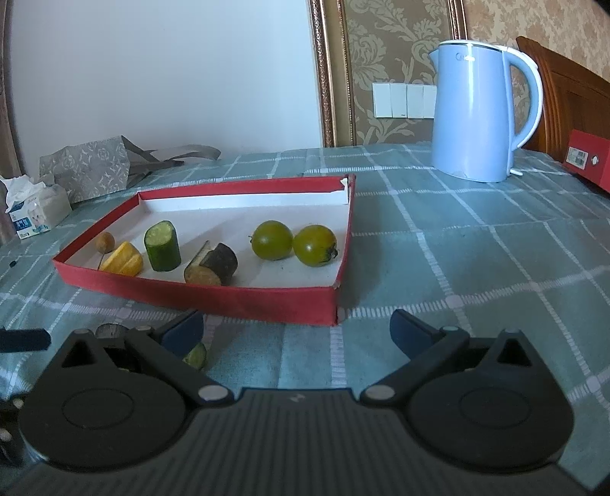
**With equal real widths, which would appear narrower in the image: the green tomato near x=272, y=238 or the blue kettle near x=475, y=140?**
the blue kettle

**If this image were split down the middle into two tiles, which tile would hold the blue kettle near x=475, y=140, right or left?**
right

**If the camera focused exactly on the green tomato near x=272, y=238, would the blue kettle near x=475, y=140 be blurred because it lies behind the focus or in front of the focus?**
behind the focus

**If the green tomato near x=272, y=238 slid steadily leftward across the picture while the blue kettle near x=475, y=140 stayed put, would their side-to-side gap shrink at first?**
no

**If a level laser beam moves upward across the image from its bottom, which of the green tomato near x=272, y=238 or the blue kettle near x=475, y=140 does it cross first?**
the green tomato

